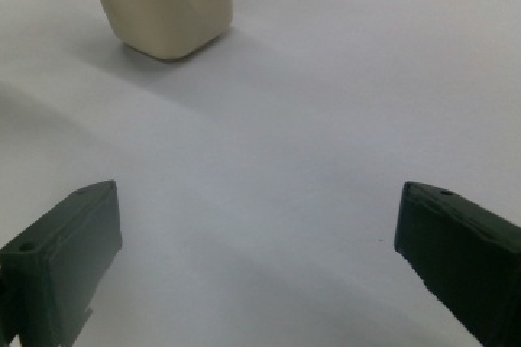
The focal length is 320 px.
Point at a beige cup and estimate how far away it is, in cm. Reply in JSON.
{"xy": [165, 26], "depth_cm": 21.0}
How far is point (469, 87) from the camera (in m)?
0.192
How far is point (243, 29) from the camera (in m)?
0.261
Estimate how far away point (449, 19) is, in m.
0.243
